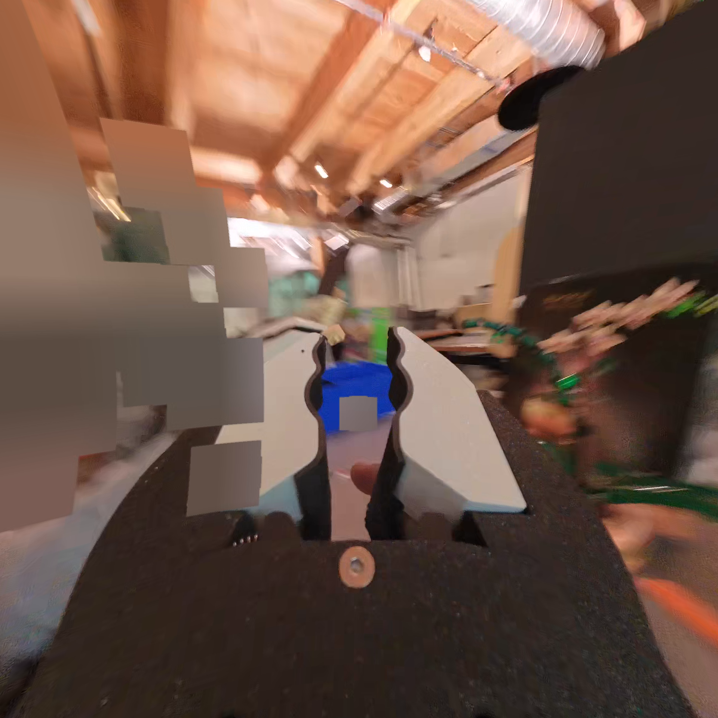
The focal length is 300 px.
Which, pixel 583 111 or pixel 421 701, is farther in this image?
pixel 583 111

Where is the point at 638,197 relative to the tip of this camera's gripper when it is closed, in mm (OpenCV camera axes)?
(364, -199, 248)

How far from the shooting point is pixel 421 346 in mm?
113

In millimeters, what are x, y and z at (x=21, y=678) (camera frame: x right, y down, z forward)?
(-213, 202, 190)

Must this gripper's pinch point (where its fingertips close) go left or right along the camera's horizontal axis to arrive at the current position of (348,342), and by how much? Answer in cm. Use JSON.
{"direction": "left", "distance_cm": 4.4}

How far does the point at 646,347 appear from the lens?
30.4 centimetres

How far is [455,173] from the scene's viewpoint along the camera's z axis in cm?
376.2

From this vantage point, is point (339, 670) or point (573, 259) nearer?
point (339, 670)

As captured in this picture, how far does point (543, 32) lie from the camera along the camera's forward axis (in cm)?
192.9

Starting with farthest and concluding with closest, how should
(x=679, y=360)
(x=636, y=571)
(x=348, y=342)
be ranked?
(x=348, y=342) → (x=679, y=360) → (x=636, y=571)

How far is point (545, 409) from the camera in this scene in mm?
359

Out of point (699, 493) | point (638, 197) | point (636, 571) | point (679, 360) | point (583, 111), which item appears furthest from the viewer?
point (583, 111)

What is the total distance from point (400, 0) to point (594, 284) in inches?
114.04

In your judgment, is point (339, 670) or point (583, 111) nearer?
point (339, 670)

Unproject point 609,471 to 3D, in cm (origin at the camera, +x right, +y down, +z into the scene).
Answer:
(21.5, 9.7, 25.9)

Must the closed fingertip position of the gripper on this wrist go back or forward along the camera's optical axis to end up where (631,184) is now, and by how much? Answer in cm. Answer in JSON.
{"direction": "forward", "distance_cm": 25.6}

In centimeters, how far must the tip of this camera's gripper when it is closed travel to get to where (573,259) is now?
46.3

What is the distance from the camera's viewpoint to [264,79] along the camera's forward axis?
302.3 cm

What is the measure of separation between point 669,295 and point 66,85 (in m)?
4.60

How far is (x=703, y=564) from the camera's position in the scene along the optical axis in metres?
0.26

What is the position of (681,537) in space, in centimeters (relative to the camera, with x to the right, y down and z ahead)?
(28.3, 15.7, 26.5)

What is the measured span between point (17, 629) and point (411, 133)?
4.62 meters

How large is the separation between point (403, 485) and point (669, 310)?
1.268 feet

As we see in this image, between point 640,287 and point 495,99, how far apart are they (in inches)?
186.47

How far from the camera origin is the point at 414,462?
0.232 feet

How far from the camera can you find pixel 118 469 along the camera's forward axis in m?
0.24
